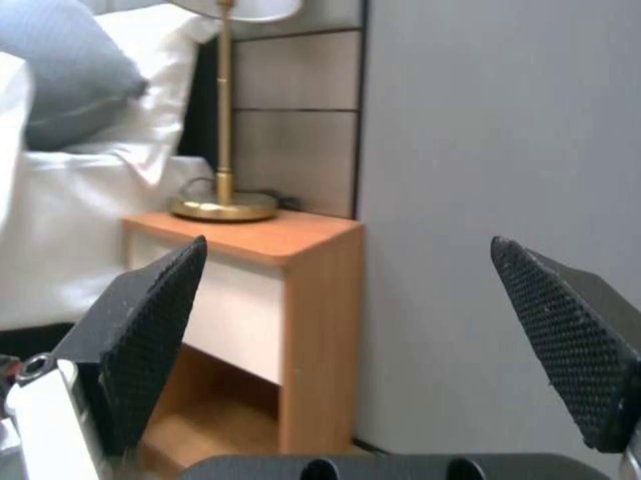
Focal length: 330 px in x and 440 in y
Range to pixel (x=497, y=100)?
61.5 centimeters.

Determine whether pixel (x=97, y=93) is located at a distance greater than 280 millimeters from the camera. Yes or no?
Yes.

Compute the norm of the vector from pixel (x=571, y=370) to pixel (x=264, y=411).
81.5 centimeters.

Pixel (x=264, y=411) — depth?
81.4 centimeters.

